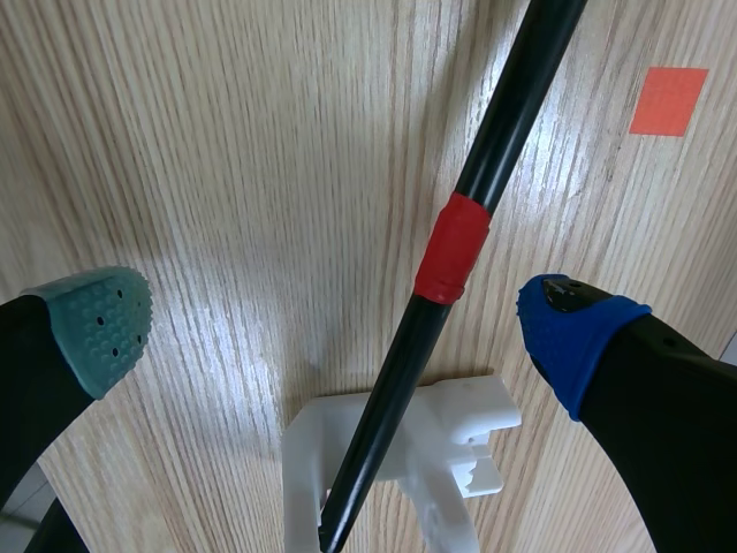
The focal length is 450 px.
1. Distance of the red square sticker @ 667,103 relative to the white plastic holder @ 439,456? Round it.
13 centimetres.
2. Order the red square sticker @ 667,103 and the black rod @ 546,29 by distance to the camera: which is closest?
The black rod.
